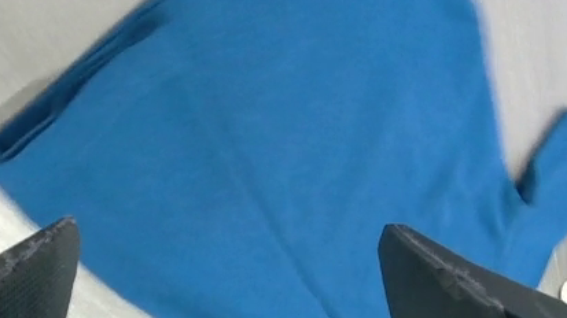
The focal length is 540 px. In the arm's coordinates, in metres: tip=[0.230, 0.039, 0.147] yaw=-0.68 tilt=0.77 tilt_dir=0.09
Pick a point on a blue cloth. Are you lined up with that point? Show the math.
Blue cloth: pixel (291, 102)
Where the gripper would land if lowered straight down: (71, 113)
Error right in the picture ≈ 0.134 m
Error up in the picture ≈ -0.015 m, ignoring height (the point only appears above the landing spot because of the viewpoint)
Picture right, in the arm's axes = (cos(yaw), sin(yaw)) = (cos(-0.68), sin(-0.68)) = (0.778, -0.629)
Picture up, in the arm's axes = (-sin(yaw), cos(yaw)) = (0.629, 0.778)
Move = error right × picture right + error up × picture up = 0.134 × (0.778, -0.629) + (-0.015) × (0.629, 0.778) = (0.095, -0.096) m
New position = tip + move = (0.230, 0.039) + (0.095, -0.096) = (0.325, -0.057) m
Distance to move = √(0.095² + (-0.096)²) = 0.135 m
Lined up (within 0.02 m)? 0.135 ≥ 0.02, so no
